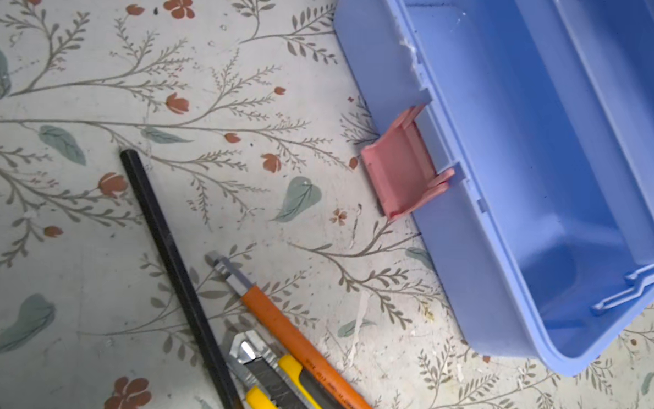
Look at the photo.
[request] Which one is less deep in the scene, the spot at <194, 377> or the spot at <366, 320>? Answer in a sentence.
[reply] The spot at <194, 377> sits closer.
